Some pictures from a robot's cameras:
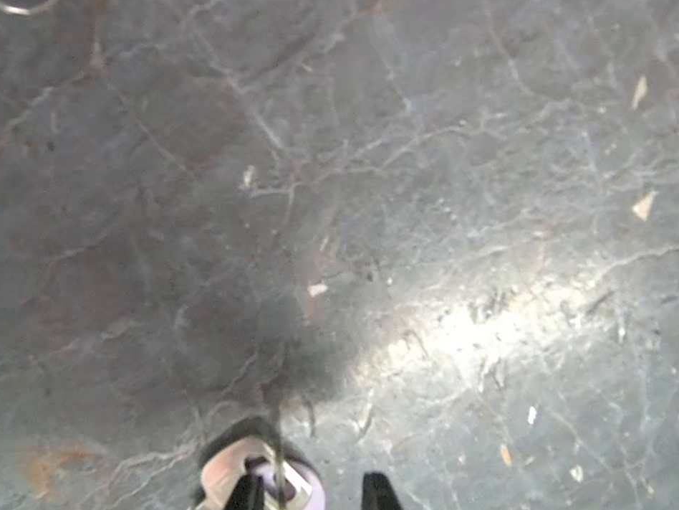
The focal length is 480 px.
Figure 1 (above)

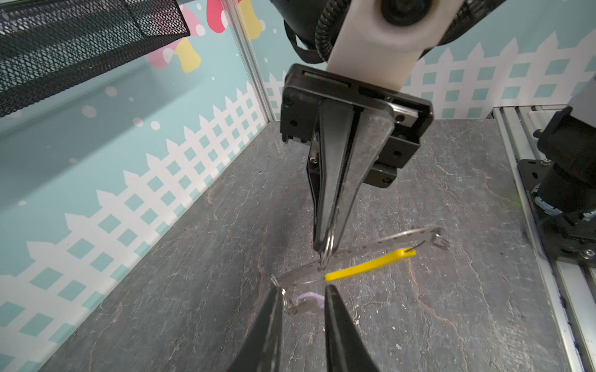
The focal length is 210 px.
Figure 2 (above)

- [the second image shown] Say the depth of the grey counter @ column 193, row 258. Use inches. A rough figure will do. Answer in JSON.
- {"answer_in": 18}
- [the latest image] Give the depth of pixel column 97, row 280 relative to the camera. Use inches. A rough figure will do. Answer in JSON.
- {"answer_in": 18}
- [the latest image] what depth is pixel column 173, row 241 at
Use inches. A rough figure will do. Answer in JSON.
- {"answer_in": 20}
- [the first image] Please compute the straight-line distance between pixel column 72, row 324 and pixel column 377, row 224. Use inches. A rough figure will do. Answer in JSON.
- {"answer_in": 3}
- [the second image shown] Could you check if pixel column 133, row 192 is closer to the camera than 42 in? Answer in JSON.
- {"answer": true}
